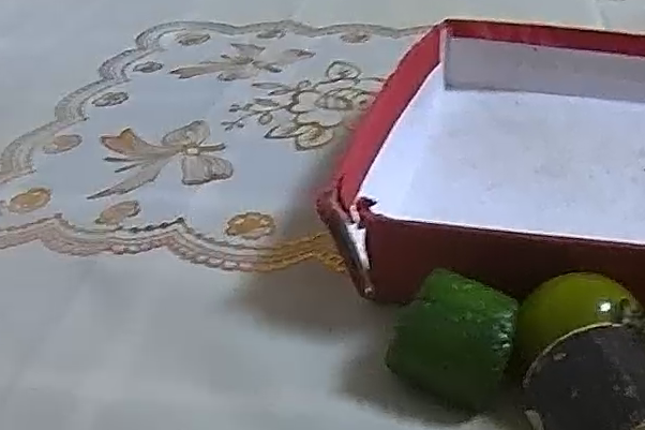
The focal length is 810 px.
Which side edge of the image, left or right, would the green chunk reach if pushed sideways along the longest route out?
Left
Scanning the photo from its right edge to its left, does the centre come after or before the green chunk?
After
